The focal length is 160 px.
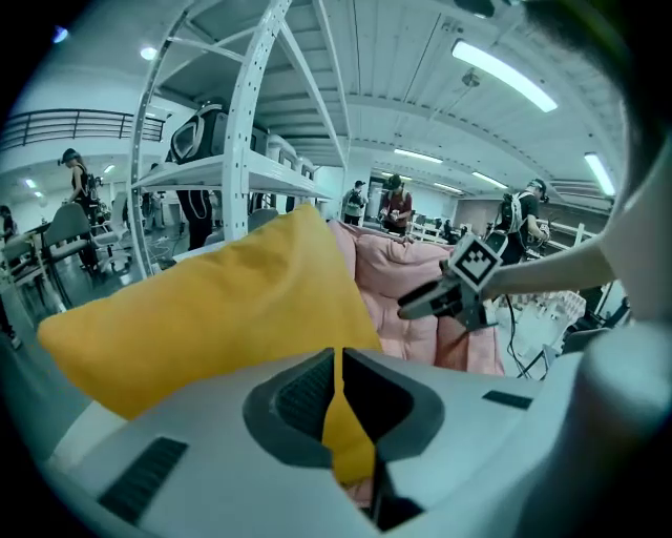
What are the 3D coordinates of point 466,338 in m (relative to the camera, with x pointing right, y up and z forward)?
(0.398, -0.216, 0.391)

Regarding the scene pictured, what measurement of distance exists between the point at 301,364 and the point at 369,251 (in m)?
0.492

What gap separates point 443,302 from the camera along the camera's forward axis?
253 mm

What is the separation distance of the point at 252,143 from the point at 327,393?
662mm

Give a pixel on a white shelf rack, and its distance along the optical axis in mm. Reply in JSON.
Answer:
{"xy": [242, 159], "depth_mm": 233}

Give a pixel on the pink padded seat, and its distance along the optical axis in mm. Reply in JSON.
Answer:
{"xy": [410, 283], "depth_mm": 522}

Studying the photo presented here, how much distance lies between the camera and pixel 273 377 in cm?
6.6

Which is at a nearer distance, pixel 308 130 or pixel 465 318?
pixel 465 318

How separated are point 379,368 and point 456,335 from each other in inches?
20.71

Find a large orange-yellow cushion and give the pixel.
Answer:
(209, 316)

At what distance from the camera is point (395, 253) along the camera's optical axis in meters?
0.529

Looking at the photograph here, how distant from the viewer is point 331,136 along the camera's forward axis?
0.843 meters

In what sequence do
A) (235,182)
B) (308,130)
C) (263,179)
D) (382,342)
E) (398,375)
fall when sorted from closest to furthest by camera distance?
(398,375), (235,182), (263,179), (382,342), (308,130)

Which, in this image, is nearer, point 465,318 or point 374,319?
point 465,318

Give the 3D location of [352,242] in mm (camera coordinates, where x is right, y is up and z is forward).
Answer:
(49, 97, 555)

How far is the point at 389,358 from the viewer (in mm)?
87

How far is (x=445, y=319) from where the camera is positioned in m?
0.470

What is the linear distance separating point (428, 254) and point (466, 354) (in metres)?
0.353

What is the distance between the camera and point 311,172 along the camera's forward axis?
108.8 cm

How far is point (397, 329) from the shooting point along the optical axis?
51.5cm
